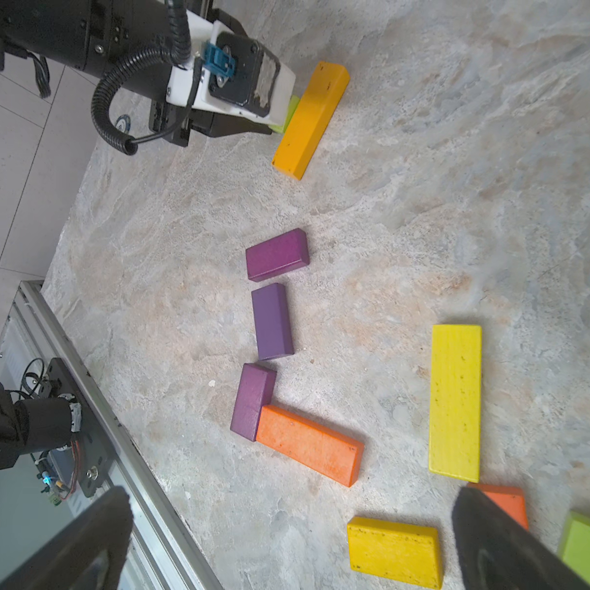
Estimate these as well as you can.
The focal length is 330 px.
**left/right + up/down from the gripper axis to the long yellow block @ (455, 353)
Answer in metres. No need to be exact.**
right: 0.11 / down: 0.03

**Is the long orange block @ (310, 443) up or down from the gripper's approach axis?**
down

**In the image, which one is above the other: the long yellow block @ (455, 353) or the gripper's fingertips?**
the long yellow block @ (455, 353)

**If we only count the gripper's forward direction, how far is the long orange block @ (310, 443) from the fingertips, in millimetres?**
130

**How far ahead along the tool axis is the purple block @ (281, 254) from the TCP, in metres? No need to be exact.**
0.23

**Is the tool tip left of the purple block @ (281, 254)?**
no

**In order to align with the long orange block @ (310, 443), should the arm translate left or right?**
right

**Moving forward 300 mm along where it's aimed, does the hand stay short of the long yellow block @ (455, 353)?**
no

